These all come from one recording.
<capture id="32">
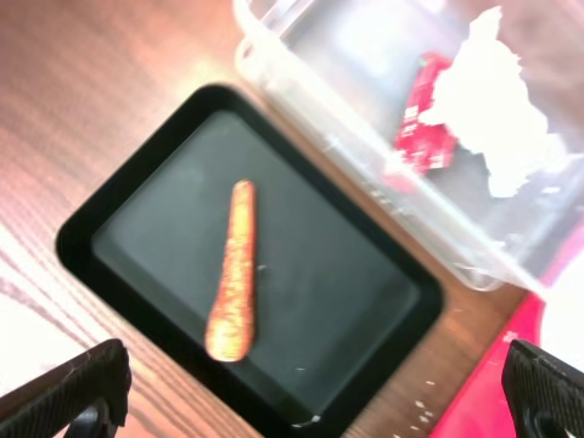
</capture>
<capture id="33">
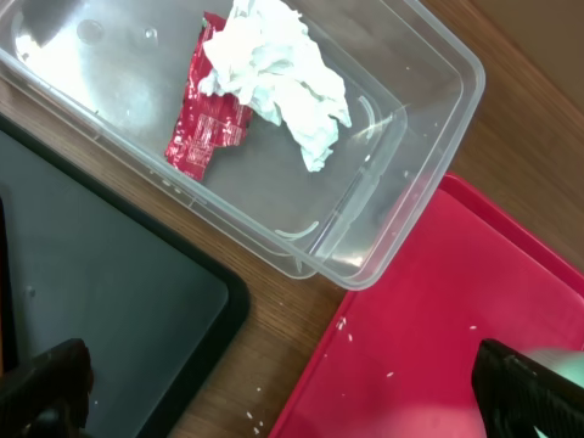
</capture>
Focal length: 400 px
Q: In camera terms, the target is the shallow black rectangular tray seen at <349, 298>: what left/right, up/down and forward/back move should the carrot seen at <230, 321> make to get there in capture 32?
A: Right by 9.6 centimeters, then up by 0.8 centimeters, then forward by 4.9 centimeters
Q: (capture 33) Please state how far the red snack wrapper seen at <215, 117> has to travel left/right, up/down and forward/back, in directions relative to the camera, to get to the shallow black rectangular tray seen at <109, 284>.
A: Left by 7.9 centimeters, then down by 12.5 centimeters, then back by 0.3 centimeters
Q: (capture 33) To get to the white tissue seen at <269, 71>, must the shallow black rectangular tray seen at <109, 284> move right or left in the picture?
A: Right
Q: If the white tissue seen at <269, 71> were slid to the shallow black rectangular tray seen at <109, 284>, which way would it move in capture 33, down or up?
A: Down
